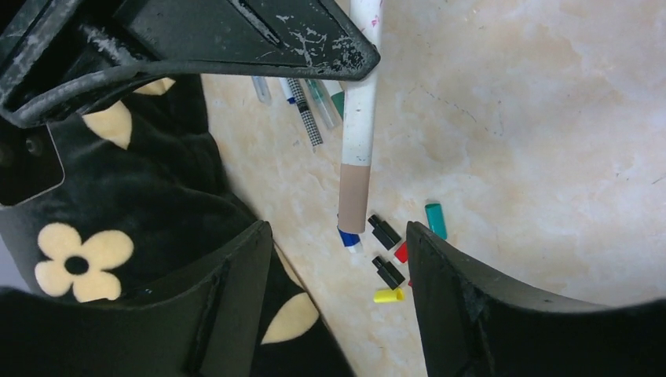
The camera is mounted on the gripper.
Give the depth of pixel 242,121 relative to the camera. Approximately 40.1 cm.
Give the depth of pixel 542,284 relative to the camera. Approximately 23.9 cm.
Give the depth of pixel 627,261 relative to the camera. Approximately 20.3 cm.
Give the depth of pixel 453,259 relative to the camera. Approximately 10.0 cm.
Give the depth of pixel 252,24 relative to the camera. Approximately 11.4 cm.
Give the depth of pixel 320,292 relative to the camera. Approximately 40.5 cm.
